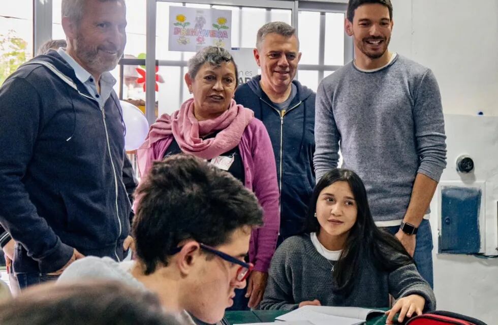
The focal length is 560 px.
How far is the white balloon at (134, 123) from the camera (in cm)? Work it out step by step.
Edges: (122, 100), (128, 152)
Actual span ≈ 29.3 cm
Span in the image = √((128 − 122)² + (152 − 100)²) = 52 px
Distance = focal length × actual span ÷ span in the image = 560 × 29.3 ÷ 52 = 315.5 cm
